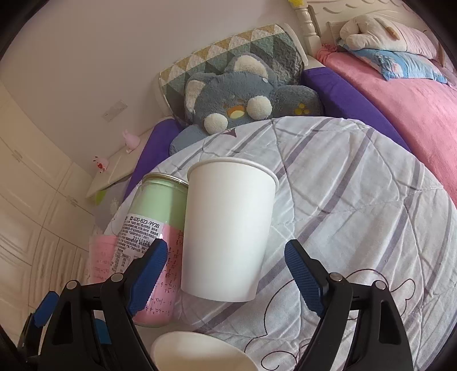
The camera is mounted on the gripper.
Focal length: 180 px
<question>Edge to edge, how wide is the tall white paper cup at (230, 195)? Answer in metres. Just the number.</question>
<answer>0.057</answer>
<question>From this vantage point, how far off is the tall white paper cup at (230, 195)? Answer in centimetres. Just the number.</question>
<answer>10.7</answer>
